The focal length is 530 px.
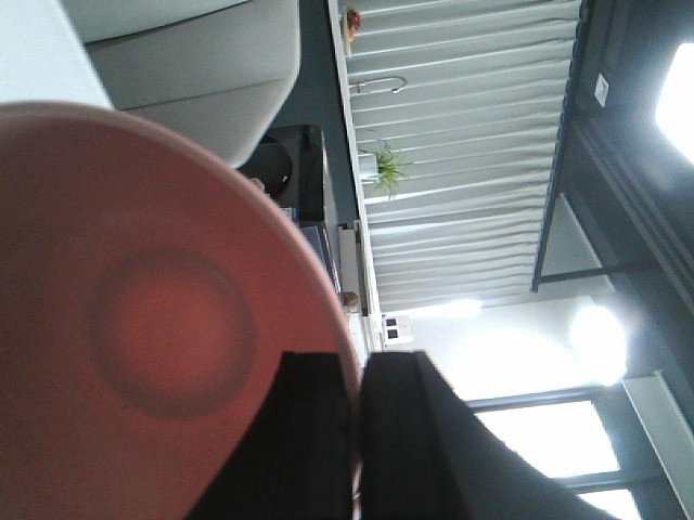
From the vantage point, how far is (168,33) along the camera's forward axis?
0.937 metres

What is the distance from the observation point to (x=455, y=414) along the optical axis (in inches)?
3.35

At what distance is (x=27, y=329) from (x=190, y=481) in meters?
0.064

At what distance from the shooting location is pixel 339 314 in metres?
0.107

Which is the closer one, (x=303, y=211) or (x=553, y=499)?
(x=553, y=499)

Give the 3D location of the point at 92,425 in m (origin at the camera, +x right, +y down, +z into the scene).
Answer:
(-0.074, 0.053, 0.160)

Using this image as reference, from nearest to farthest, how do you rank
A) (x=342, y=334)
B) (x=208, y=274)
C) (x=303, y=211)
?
(x=342, y=334) → (x=208, y=274) → (x=303, y=211)

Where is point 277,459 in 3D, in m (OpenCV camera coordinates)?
(-0.010, 0.031, 0.078)

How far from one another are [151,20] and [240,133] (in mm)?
234

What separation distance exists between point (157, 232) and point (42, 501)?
3.10 inches

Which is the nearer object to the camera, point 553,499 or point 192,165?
point 553,499

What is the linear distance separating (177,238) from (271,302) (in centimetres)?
3.3

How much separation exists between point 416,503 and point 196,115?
39.29 inches

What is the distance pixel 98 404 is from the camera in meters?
0.163

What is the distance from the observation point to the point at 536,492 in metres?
0.069

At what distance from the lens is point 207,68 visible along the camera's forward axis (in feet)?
3.193

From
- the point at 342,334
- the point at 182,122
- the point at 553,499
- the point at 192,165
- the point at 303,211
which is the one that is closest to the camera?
the point at 553,499

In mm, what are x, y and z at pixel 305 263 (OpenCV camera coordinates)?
(-8, 3, 106)

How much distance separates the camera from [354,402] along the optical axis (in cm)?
9.9

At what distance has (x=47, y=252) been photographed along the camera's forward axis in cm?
15.1

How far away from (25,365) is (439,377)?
0.123 meters

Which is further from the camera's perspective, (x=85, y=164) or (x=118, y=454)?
(x=118, y=454)

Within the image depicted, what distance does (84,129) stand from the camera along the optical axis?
0.120m
